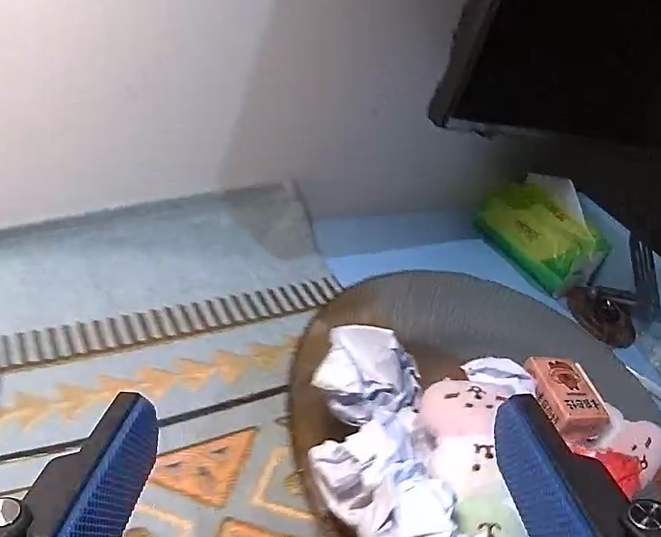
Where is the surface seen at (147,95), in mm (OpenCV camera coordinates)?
(-125, -117, 354)

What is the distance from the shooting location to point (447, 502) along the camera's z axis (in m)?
0.206

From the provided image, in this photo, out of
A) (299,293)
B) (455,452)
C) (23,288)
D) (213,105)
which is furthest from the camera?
(299,293)

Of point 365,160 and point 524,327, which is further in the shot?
point 365,160

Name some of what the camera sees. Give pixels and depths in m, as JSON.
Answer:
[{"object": "round brown tray", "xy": [418, 297], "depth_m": 0.384}, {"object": "small orange box", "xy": [570, 393], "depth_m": 0.321}]

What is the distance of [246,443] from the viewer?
316 mm

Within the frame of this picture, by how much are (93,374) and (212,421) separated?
0.256ft

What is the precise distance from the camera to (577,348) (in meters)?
0.388

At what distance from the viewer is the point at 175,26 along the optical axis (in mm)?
331

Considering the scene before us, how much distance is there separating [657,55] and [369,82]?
0.302 m

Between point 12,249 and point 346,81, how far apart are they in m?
0.291

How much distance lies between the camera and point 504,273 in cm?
58.1

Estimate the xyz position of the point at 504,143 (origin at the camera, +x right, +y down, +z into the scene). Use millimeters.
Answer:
(202, -144, 616)

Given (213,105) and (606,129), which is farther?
(606,129)

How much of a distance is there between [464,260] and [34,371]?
0.428 m

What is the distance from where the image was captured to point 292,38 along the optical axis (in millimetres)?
385

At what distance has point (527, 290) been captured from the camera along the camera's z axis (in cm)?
56.7

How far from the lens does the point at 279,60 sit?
1.283 feet
